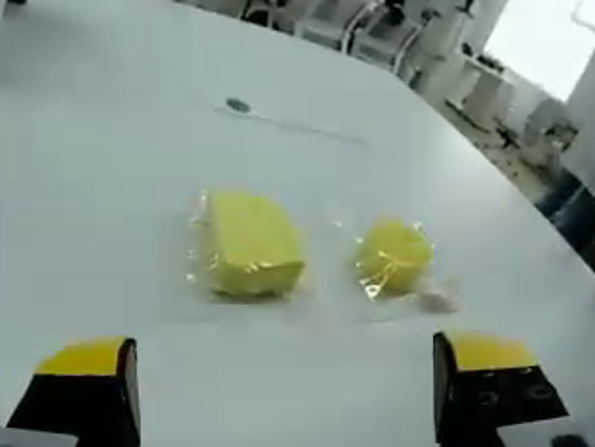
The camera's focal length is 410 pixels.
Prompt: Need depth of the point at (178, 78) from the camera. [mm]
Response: approximately 605 mm

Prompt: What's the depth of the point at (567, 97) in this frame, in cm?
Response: approximately 406.8 cm

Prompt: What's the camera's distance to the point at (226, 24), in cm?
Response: approximately 98.5 cm

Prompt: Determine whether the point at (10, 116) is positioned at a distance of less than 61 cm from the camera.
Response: yes

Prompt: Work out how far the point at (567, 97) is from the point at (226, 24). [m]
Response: approximately 4.787 m

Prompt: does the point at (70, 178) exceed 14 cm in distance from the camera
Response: yes

